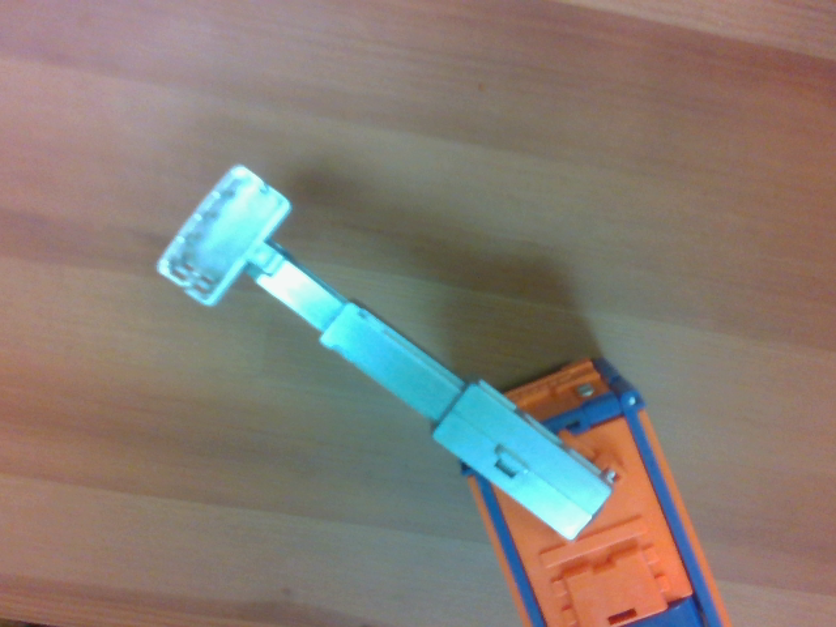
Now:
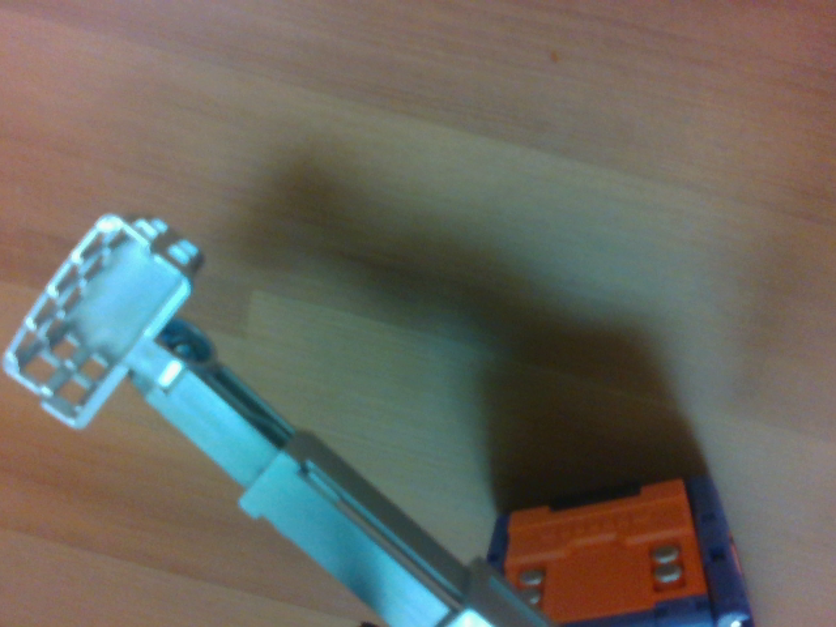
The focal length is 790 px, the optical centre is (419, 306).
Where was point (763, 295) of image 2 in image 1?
[622, 229]
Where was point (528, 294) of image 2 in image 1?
[475, 243]
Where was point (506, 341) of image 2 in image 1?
[462, 279]
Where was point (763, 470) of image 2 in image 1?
[638, 353]
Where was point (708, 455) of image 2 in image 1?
[601, 346]
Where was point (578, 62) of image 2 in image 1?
[495, 87]
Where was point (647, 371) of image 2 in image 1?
[556, 290]
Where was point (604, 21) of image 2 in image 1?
[508, 61]
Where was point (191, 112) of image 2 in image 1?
[244, 135]
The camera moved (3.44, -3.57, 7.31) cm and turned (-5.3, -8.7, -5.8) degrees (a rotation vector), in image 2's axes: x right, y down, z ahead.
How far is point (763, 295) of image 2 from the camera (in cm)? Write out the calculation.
Same point in image 1: (622, 229)
Lens distortion: small
Corrected for the turn = (622, 229) rotated by (5.3, 8.7, 5.8) degrees = (771, 177)
Parallax in y = 177 - 295 = -118 px
Pixels from centre = 177 - 306 = -129 px
Depth = (focal length × move down - pixels from centre × move ahead) / parallax = (790 × (-3.57) - (-129) × 7.31) / (-118) = (-2820.3 - (-942.99)) / (-118) = -1877.31 / (-118) = 15.9 cm
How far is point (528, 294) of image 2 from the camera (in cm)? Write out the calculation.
Same point in image 1: (475, 243)
Lens distortion: small
Corrected for the turn = (475, 243) rotated by (5.3, 8.7, 5.8) degrees = (609, 179)
Parallax in y = 179 - 294 = -115 px
Pixels from centre = 179 - 306 = -127 px
Depth = (focal length × move down - pixels from centre × move ahead) / parallax = (790 × (-3.57) - (-127) × 7.31) / (-115) = (-2820.3 - (-928.37)) / (-115) = -1891.93 / (-115) = 16.5 cm
